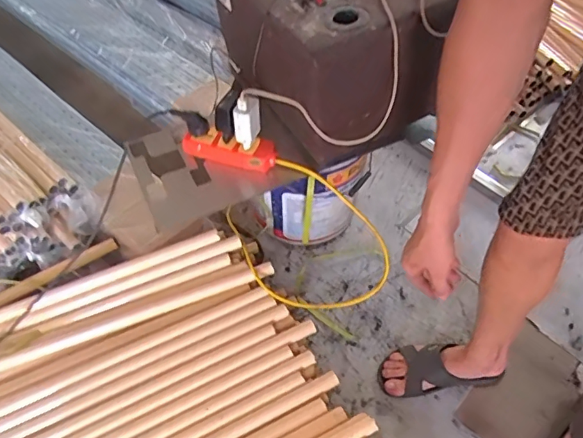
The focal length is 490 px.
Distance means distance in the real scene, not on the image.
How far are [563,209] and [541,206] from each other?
24mm

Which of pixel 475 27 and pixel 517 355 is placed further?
pixel 517 355

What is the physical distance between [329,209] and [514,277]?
43.7cm

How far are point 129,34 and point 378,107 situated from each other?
3.555ft

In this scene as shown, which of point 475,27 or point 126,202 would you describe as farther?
point 126,202

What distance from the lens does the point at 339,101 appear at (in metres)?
0.740

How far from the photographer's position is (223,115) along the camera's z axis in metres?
0.802

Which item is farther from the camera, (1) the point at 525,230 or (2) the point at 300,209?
(2) the point at 300,209

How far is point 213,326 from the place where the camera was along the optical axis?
3.130 feet

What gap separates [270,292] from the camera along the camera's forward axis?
3.248 feet

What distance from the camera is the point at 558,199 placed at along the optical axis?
1.896ft

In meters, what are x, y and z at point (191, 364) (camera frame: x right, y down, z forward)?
(-0.187, 0.271, 0.906)

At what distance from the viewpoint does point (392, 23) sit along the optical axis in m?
0.694

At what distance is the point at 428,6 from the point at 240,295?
0.612m

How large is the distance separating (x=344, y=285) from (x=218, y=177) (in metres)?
0.420

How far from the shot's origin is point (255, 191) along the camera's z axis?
835 mm

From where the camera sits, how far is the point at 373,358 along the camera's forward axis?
0.999 metres

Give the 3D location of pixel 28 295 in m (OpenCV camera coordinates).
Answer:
(-0.538, 0.158, 0.998)

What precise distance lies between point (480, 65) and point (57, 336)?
34.28 inches

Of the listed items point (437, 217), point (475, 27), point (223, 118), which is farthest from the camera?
point (223, 118)

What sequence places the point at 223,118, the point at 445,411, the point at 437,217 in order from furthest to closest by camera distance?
the point at 445,411 → the point at 223,118 → the point at 437,217

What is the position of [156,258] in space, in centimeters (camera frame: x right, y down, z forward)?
(-28.0, 8.2, 101.9)

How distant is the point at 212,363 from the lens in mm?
904
